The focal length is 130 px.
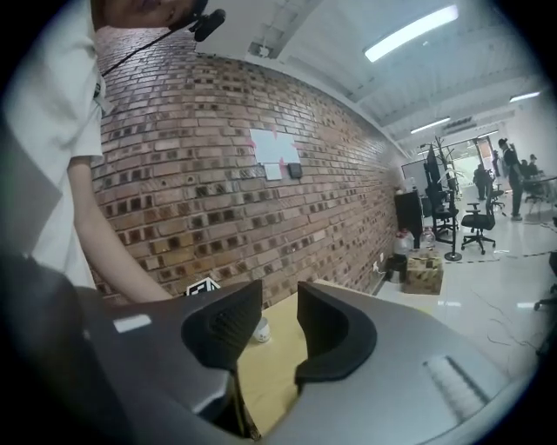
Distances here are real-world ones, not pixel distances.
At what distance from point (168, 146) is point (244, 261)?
2.034 ft

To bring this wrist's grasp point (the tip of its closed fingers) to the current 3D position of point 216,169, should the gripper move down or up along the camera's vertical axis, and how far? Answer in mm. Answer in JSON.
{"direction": "up", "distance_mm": 262}

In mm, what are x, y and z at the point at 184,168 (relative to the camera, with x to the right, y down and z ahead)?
(-402, -206, 468)

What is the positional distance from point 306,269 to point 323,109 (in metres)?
1.410

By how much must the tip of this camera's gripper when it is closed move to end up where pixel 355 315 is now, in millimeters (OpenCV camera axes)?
(46, -3, -54)

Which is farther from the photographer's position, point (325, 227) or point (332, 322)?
point (325, 227)

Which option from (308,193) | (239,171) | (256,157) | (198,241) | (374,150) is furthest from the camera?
(374,150)

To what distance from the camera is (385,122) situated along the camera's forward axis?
2.204 m

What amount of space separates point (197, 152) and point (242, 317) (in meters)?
0.649

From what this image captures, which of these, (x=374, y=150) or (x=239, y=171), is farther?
(x=374, y=150)

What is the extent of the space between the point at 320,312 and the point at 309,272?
73.3cm

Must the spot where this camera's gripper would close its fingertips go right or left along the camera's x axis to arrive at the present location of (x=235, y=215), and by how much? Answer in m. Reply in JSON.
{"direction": "left", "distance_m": 0.189}

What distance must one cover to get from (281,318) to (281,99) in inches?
53.12

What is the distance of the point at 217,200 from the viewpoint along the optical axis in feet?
1.737

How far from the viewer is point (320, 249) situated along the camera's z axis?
799 mm

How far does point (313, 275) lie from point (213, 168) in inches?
31.52

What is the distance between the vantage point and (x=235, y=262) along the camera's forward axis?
1.771ft

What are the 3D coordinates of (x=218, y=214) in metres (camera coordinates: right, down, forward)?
(-0.258, -0.010, 0.528)

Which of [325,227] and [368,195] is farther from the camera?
[368,195]

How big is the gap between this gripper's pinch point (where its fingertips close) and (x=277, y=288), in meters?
0.607

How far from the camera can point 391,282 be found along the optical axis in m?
1.275

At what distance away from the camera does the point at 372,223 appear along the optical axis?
123.1 centimetres

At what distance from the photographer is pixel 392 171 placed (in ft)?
6.531

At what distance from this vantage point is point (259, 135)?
663 millimetres

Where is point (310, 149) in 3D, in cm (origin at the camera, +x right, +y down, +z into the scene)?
(21.4, -46.8, 85.0)

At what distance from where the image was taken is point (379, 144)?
182.8 centimetres

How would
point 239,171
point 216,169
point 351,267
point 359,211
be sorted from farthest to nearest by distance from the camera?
point 359,211 → point 351,267 → point 239,171 → point 216,169
